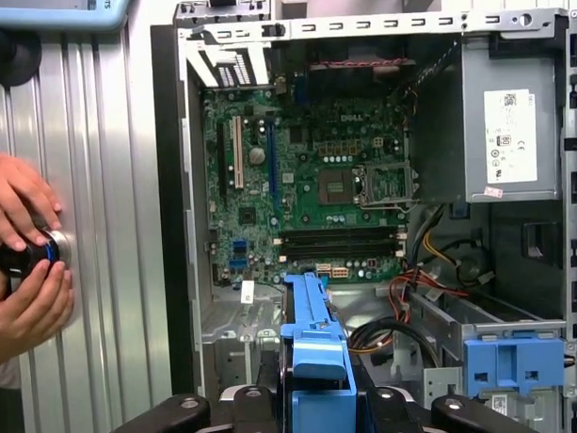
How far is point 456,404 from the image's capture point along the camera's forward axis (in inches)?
4.06

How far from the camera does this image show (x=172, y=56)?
30.4cm

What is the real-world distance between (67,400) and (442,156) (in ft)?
1.823

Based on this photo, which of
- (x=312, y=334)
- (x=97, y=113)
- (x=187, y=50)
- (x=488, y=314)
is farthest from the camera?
(x=97, y=113)

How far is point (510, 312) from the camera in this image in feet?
1.195

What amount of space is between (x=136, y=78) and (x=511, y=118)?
1.396ft

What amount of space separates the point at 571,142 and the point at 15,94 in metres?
0.618

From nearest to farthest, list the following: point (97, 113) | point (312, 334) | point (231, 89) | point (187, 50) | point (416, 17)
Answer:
point (312, 334) < point (416, 17) < point (187, 50) < point (231, 89) < point (97, 113)

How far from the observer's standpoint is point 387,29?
299 millimetres

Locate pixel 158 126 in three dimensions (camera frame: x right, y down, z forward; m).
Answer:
(-0.105, -0.073, 0.303)

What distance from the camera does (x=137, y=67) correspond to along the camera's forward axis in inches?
18.71

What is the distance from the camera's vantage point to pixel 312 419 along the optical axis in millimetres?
112

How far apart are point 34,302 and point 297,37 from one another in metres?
0.422

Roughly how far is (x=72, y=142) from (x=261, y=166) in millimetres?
248

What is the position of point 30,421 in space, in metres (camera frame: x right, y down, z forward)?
(-0.346, 0.275, 0.487)

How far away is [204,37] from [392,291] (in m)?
0.346

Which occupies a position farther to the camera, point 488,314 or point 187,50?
point 488,314

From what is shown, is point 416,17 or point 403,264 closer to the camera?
point 416,17

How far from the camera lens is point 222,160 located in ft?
1.497

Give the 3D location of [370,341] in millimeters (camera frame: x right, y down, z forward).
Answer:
(95, 146, 430)

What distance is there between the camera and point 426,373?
12.53 inches

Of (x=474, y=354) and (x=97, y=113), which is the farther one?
(x=97, y=113)

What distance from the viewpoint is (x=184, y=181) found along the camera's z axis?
30.9cm
